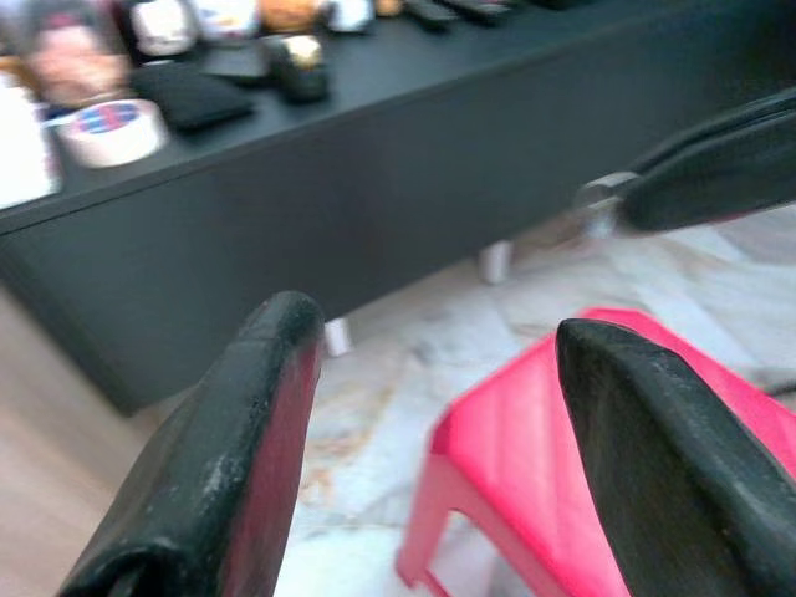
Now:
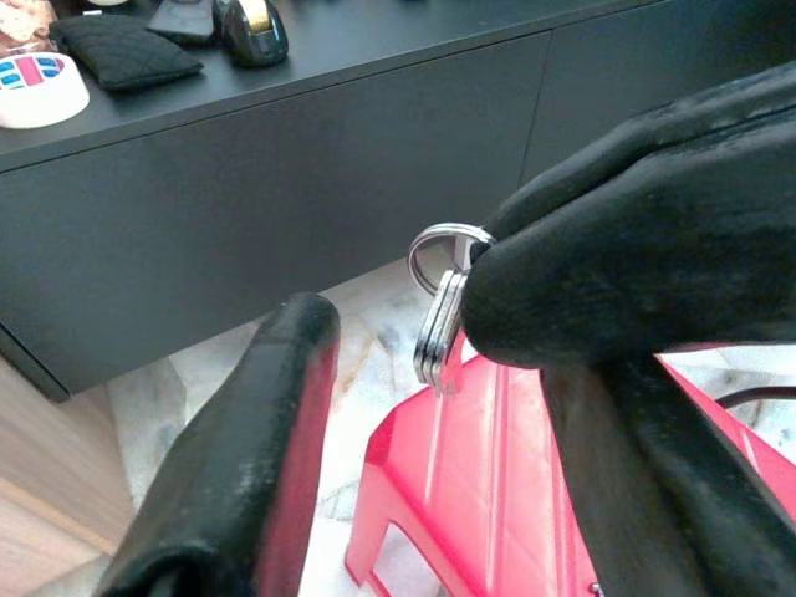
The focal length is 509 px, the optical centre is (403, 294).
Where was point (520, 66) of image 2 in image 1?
[541, 87]
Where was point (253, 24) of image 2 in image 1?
[299, 64]
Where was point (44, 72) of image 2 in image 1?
[124, 117]
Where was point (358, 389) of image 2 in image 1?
[398, 401]
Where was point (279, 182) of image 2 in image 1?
[326, 204]
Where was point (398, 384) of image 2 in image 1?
[437, 394]
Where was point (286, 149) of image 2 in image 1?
[333, 174]
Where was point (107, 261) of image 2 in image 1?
[175, 284]
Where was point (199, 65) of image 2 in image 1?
[255, 102]
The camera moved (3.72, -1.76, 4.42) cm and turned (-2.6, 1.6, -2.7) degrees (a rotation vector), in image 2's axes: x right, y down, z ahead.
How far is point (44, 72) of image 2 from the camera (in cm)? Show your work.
Match in image 1: (124, 117)
Lens distortion: small
Without the rotation = (124, 117) rotated by (2.6, -1.6, 2.7) degrees = (110, 74)
Shift in x = 110 - 44 = 66 px
Pixels from centre = 110 - 403 = -293 px
Depth = (focal length * move right - pixels from centre * move ahead) / shift = (509 * 3.72 - (-293) * 4.42) / 66 = (1893.48 - (-1295.06)) / 66 = 3188.54 / 66 = 48.3 cm
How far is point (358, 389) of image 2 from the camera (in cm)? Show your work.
Match in image 1: (398, 401)
Lens distortion: small
Without the rotation = (398, 401) rotated by (2.6, -1.6, 2.7) degrees = (379, 376)
Shift in x = 379 - 358 = 21 px
Pixels from centre = 379 - 403 = -24 px
Depth = (focal length * move right - pixels from centre * move ahead) / shift = (509 * 3.72 - (-24) * 4.42) / 21 = (1893.48 - (-106.08)) / 21 = 1999.56 / 21 = 95.2 cm
